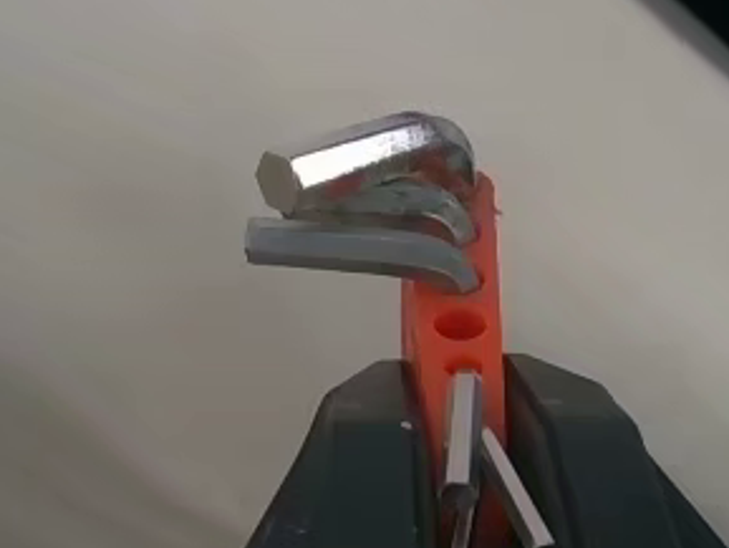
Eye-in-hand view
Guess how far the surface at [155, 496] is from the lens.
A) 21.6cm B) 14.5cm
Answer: B
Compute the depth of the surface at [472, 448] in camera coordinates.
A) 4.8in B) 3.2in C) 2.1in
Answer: B
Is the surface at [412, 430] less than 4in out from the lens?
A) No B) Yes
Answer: B
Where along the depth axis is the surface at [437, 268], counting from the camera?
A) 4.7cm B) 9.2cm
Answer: B
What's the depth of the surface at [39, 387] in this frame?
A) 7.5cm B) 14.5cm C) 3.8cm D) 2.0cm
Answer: B
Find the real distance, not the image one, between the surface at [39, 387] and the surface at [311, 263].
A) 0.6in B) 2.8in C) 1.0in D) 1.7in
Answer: B
